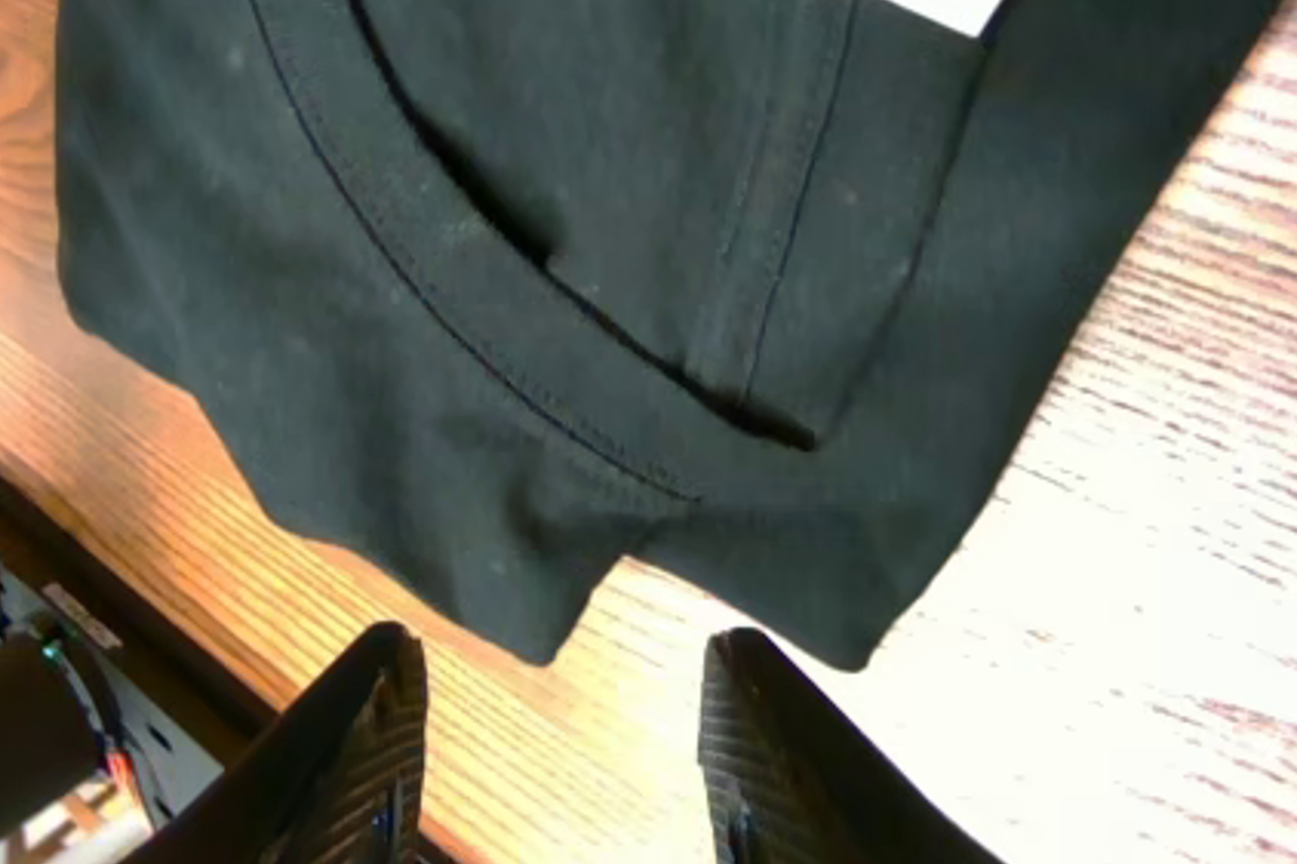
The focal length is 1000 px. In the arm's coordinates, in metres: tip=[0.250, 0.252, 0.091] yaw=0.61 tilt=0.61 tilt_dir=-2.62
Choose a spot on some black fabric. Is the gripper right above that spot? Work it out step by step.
Black fabric: pixel (640, 127)
Spot straight below the gripper: (883, 355)
Offset right in the picture ≈ -0.047 m
Offset up in the picture ≈ 0.033 m
Picture right, in the arm's axes = (cos(yaw), sin(yaw)) = (cos(0.61), sin(0.61)) = (0.820, 0.573)
Picture up, in the arm's axes = (-sin(yaw), cos(yaw)) = (-0.573, 0.820)
Move = offset right × picture right + offset up × picture up = -0.047 × (0.820, 0.573) + 0.033 × (-0.573, 0.820) = (-0.057, 0.000) m
Goal = tip + move = (0.250, 0.252) + (-0.057, 0.000) = (0.193, 0.252) m
Length of the move = √((-0.057)² + 0.000²) = 0.057 m
Lined up (within 0.02 m)? 0.057 ≥ 0.02, so no
